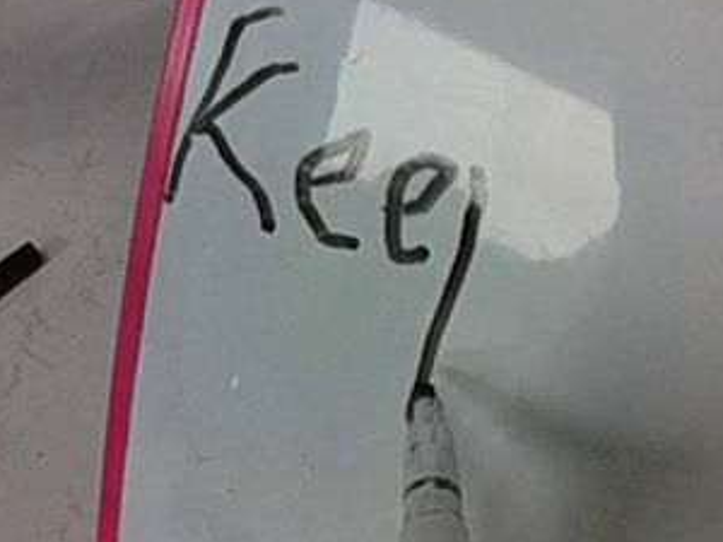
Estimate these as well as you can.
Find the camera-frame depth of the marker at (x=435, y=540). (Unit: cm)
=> 10.7 cm
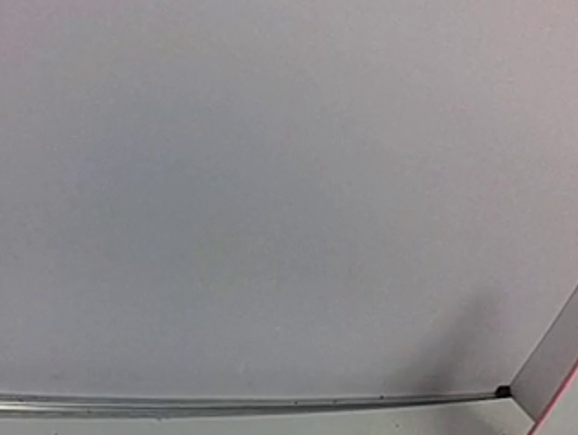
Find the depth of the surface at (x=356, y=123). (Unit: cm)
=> 58.9 cm
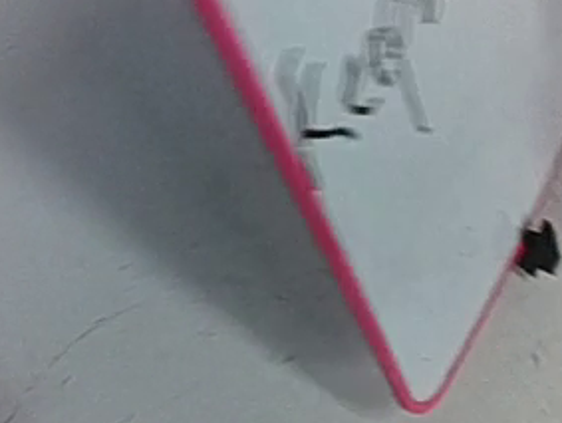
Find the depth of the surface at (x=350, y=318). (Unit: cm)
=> 34.1 cm
